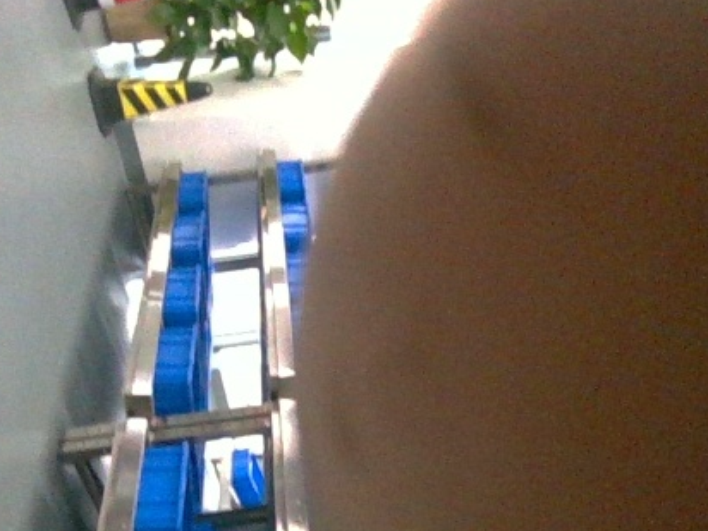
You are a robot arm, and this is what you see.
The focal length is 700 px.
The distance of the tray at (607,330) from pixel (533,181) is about 14 millimeters.
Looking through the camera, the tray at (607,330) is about 56 millimeters away.
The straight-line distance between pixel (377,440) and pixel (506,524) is 17 millimeters.
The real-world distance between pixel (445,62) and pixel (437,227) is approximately 17 millimeters.
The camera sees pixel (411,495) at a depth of 68 millimeters.
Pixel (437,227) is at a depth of 67 millimeters.
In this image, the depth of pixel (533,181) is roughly 61 millimeters.
